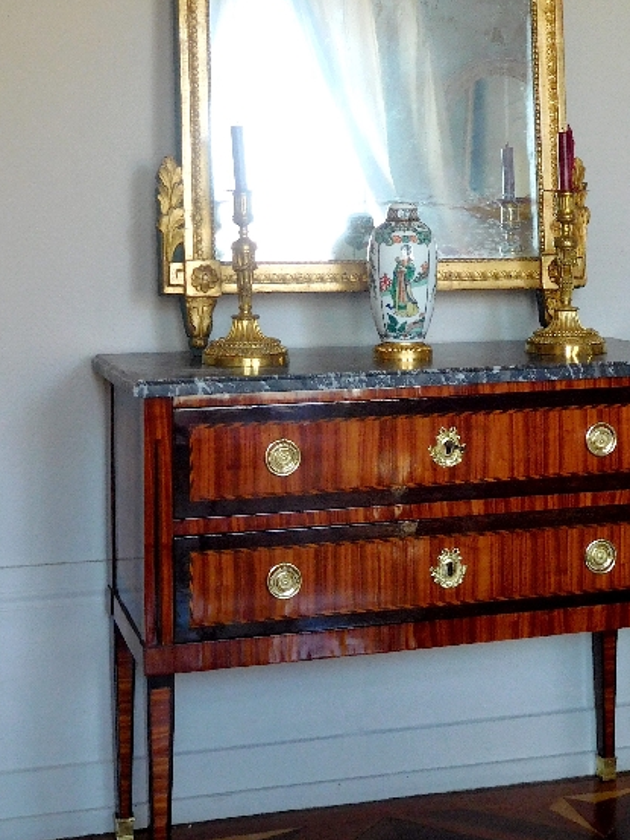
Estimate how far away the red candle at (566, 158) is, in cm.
264.1
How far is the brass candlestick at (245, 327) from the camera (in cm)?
239.5
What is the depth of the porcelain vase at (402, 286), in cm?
251.8
